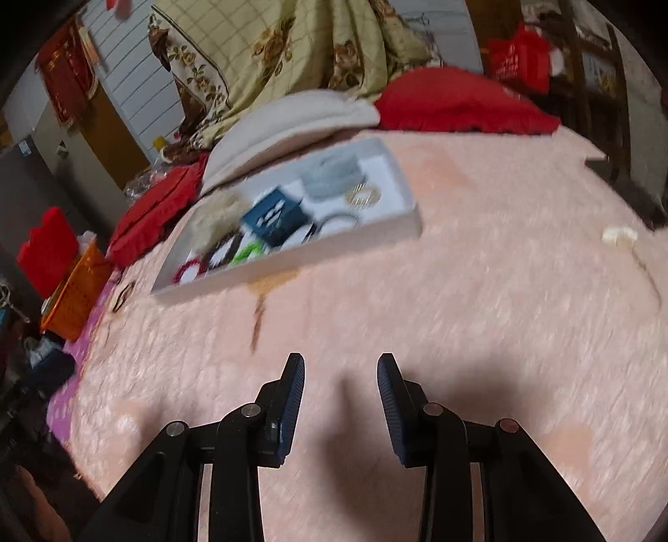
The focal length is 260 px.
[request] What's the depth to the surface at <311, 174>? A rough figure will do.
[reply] 29 centimetres
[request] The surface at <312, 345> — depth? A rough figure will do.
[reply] 19 centimetres
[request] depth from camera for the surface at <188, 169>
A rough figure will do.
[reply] 49 centimetres
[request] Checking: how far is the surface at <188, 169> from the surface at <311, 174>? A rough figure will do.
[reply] 41 centimetres
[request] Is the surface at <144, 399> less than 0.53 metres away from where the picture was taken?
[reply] yep
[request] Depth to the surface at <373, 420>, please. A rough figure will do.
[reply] 15 centimetres
